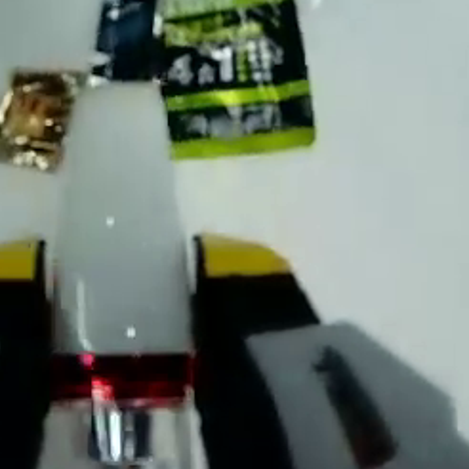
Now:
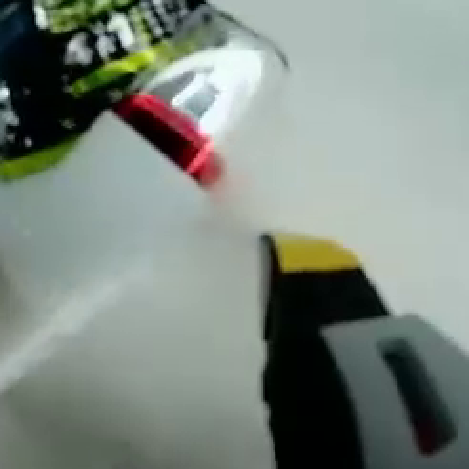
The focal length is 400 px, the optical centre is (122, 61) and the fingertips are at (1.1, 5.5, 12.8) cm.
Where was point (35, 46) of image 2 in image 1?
[146, 52]
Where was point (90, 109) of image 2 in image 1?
[181, 126]
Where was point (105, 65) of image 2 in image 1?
[200, 92]
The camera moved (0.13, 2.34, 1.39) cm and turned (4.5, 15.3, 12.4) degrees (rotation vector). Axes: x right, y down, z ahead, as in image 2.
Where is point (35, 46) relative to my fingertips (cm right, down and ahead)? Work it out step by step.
In image 1: (146, 52)
Lens distortion: small
Without the rotation = (146, 52) rotated by (-4.5, -15.3, -12.4) degrees = (40, 90)
Shift in y = 90 − 46 = 44 px
Pixels from centre = 90 − 61 = 29 px
Depth = (focal length × move down − pixels from centre × move ahead) / shift = (400 × 2.34 − 29 × 1.39) / 44 = (936 − 40.31) / 44 = 895.69 / 44 = 20.4 cm
Right of the camera = (x − centre x) × depth / focal length = (35 − 122) × 20.4 / 400 = -4.4 cm
Down from the camera = (y − centre y) × depth / focal length = (46 − 61) × 20.4 / 400 = -0.8 cm
From the fingertips = (right, down, depth) − fingertips = (-4.4, -0.8, 20.4) − (1.1, 5.5, 12.8) = (-5.5, -6.3, 7.6) cm
Is that point where the fingertips would close? no
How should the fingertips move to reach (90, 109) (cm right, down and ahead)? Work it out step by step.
In image 1: (181, 126)
Lens distortion: small
Without the rotation = (181, 126) rotated by (-4.5, -15.3, -12.4) degrees = (91, 155)
Shift in y = 155 − 109 = 46 px
Pixels from centre = 155 − 61 = 94 px
Depth = (focal length × move down − pixels from centre × move ahead) / shift = (400 × 2.34 − 94 × 1.39) / 46 = (936 − 130.66) / 46 = 805.34 / 46 = 17.5 cm
Right of the camera = (x − centre x) × depth / focal length = (90 − 122) × 17.5 / 400 = -1.4 cm
Down from the camera = (y − centre y) × depth / focal length = (109 − 61) × 17.5 / 400 = 2.1 cm
From the fingertips = (right, down, depth) − fingertips = (-1.4, 2.1, 17.5) − (1.1, 5.5, 12.8) = (-2.5, -3.4, 4.7) cm
Is that point where the fingertips would close? no
